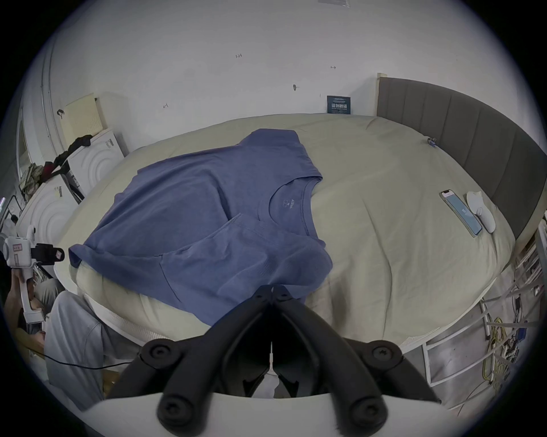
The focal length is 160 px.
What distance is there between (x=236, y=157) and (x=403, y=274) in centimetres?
43.1

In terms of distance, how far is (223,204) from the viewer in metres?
0.283

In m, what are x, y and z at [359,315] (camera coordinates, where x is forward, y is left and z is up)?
(0.142, -0.095, -0.107)

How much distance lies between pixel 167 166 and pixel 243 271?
1.562ft

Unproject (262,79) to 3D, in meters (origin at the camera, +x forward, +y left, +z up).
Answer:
(0.801, 0.074, 0.916)

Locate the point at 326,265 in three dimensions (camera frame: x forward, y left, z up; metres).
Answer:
(0.176, -0.061, -0.054)

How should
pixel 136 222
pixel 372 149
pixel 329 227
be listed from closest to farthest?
pixel 329 227 → pixel 136 222 → pixel 372 149

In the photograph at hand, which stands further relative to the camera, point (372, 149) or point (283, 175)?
point (372, 149)

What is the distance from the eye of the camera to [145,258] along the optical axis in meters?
0.204

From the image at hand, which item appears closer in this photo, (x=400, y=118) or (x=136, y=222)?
(x=136, y=222)

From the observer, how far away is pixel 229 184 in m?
0.319

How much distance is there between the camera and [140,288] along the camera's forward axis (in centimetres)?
17.5

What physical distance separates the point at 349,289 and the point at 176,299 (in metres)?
0.219

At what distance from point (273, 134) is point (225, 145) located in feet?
0.638

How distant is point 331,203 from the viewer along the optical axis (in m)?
0.265

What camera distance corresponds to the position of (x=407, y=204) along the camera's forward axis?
0.241m

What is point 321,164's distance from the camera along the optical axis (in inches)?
13.94

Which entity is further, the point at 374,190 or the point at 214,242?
the point at 374,190

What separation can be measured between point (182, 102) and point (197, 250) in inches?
49.65

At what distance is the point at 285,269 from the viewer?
167 millimetres

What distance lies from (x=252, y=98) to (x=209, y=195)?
0.976 metres

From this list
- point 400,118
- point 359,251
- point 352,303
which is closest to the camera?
point 352,303

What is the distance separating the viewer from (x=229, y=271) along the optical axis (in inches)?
7.30
